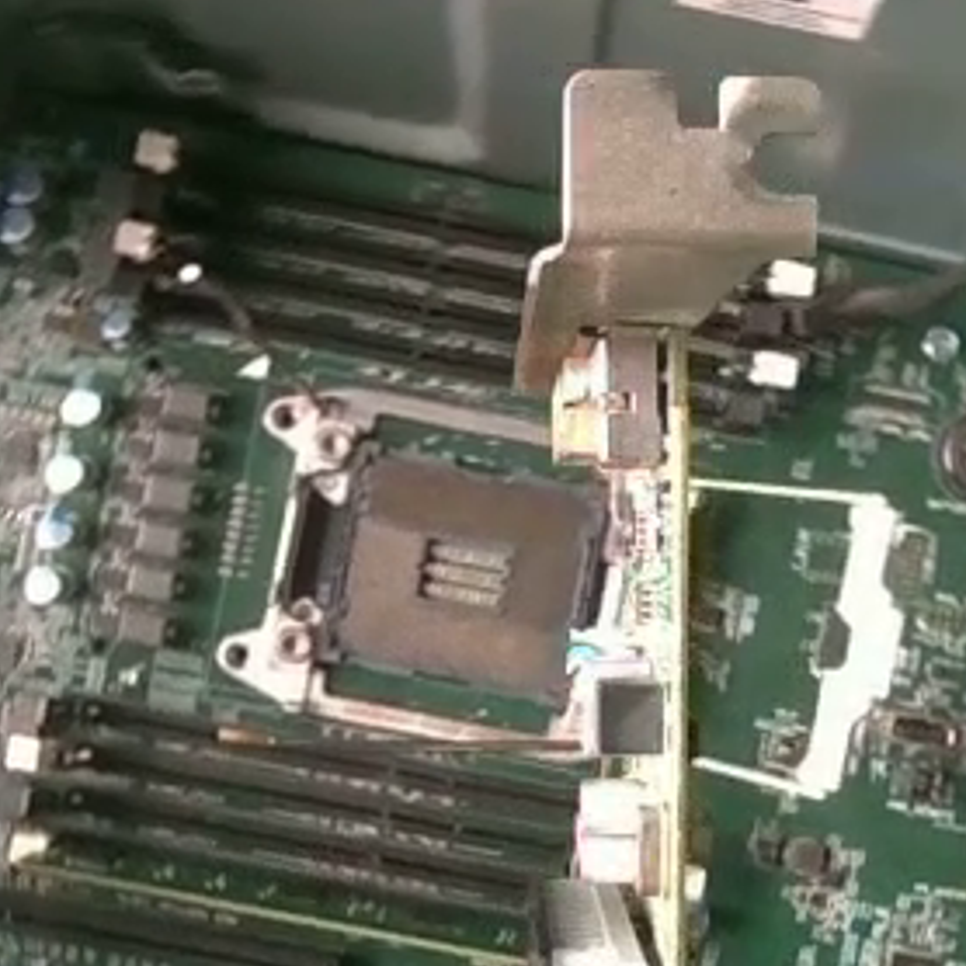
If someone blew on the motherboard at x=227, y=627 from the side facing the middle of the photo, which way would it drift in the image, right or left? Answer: left
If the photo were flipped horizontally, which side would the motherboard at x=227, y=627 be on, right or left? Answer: right
